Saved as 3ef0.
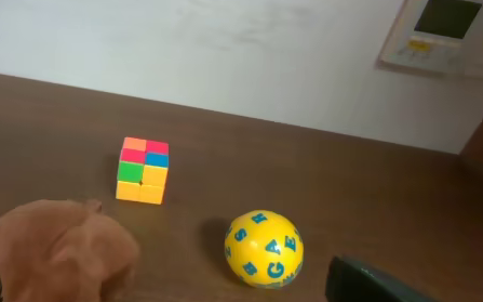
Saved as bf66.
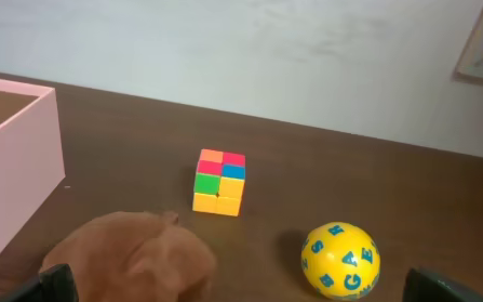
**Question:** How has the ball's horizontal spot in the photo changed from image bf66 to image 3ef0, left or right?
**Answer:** Left

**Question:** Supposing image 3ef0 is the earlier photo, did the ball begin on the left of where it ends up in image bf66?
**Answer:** Yes

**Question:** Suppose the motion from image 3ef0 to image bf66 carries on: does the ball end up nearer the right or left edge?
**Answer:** Right

